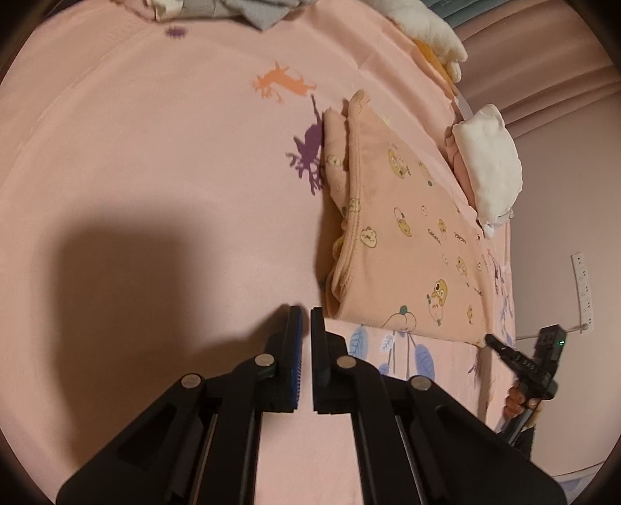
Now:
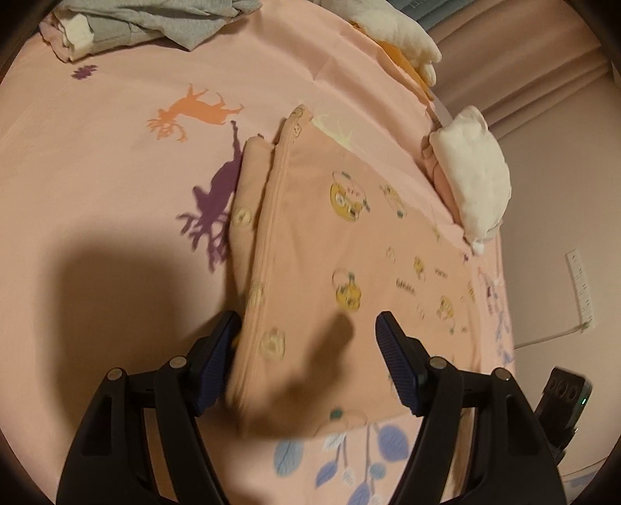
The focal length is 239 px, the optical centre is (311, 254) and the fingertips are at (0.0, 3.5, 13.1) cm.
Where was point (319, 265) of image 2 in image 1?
[385, 201]
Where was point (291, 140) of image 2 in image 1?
[357, 115]
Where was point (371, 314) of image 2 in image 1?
[415, 245]
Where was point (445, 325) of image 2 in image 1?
[462, 279]
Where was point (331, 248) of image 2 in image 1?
[390, 192]
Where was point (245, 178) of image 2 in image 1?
[331, 136]
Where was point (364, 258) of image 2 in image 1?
[408, 206]
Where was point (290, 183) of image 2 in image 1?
[363, 144]
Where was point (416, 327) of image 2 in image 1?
[442, 269]
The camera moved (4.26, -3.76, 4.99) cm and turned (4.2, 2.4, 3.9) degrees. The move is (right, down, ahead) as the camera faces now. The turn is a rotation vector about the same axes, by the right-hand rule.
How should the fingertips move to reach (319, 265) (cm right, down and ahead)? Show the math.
In image 1: (385, 201)
Lens distortion: too large to triangulate
Depth by eye ≈ 13.9 cm
Right of the camera = (x − centre x) × depth / focal length = (319 − 311) × 13.9 / 239 = 0.5 cm
Down from the camera = (y − centre y) × depth / focal length = (265 − 254) × 13.9 / 239 = 0.6 cm
Offset = (right, down, depth) − fingertips = (0.5, 0.6, 13.9) − (0.0, 3.5, 13.1) = (0.5, -2.9, 0.8) cm
Between the fingers? no
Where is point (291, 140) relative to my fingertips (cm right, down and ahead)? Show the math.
In image 1: (357, 115)
Lens distortion: too large to triangulate
Depth by eye ≈ 16.9 cm
Right of the camera ≈ -1.6 cm
Down from the camera ≈ -8.8 cm
Offset = (right, down, depth) − fingertips = (-1.6, -8.8, 16.9) − (0.0, 3.5, 13.1) = (-1.6, -12.3, 3.8) cm
Between the fingers? no
